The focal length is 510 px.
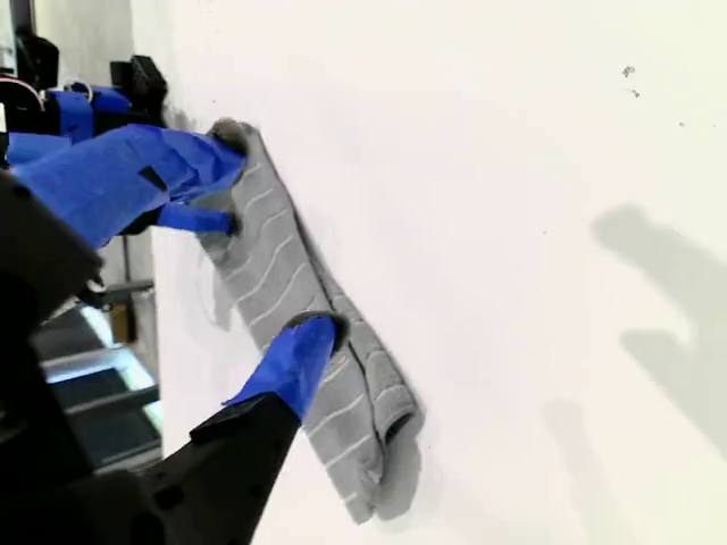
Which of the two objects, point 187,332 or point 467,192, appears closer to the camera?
point 467,192

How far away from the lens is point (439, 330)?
288 mm

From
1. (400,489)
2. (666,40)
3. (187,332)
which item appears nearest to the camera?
(666,40)

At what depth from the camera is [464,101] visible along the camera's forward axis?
0.827 ft

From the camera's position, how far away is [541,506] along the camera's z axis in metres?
0.253

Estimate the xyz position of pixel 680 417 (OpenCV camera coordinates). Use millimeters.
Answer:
(119, 55, 196)

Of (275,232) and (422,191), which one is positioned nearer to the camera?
(422,191)

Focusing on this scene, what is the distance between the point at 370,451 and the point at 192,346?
0.361 metres

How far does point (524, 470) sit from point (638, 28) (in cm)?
20.1

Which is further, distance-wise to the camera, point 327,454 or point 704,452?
point 327,454

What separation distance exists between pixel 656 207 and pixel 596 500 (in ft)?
0.428

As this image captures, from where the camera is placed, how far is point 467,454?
0.939 ft

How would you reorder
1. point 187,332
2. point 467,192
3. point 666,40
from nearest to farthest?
point 666,40, point 467,192, point 187,332

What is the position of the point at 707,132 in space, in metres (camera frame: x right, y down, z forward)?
(0.116, -0.048, 0.177)

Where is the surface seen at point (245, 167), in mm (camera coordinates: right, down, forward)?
(-96, -83, 406)

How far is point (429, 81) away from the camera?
266mm

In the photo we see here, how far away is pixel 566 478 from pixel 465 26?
218mm

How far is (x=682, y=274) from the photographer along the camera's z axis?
0.189 meters

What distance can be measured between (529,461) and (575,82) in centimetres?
17.6

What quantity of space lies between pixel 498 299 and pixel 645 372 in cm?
7.2

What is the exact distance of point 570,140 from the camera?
21.4cm

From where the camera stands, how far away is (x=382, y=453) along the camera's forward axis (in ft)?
1.088

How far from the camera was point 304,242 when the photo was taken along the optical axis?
1.266 feet
